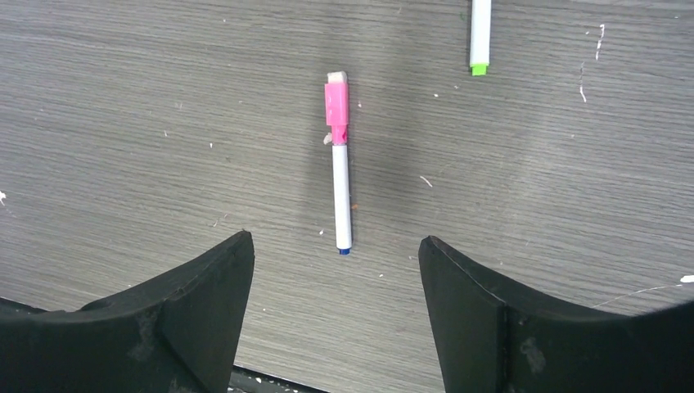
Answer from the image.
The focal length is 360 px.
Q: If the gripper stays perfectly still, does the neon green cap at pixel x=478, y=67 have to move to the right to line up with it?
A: No.
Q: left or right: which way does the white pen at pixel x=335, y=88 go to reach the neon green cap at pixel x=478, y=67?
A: Right.
